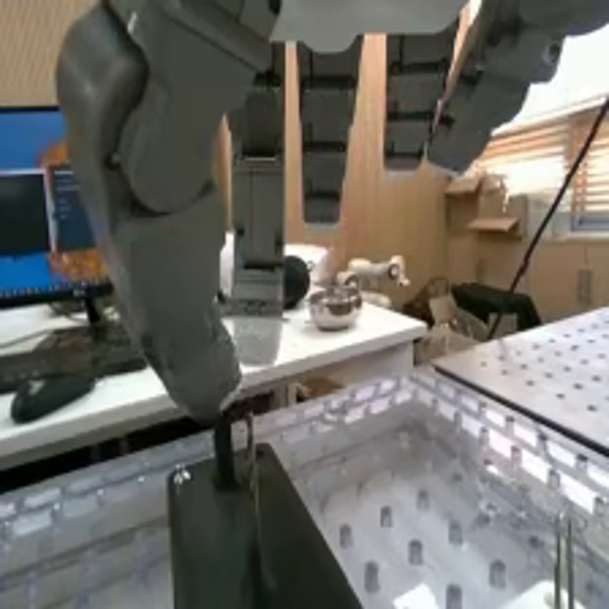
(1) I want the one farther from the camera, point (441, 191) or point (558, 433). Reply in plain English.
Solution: Of the pair point (441, 191) and point (558, 433), the one farther out is point (441, 191).
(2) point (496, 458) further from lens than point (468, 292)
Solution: No
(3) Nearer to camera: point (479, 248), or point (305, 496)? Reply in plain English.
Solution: Of point (479, 248) and point (305, 496), the lower depth value goes to point (305, 496).
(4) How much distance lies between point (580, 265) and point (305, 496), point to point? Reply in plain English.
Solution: The Euclidean distance from point (580, 265) to point (305, 496) measures 2.82 m.
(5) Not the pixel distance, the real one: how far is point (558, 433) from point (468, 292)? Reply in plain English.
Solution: Measured in 3D, the distance from point (558, 433) to point (468, 292) is 2.37 m.
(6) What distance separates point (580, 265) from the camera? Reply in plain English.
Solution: From the viewpoint of this photo, point (580, 265) is 2.40 m away.
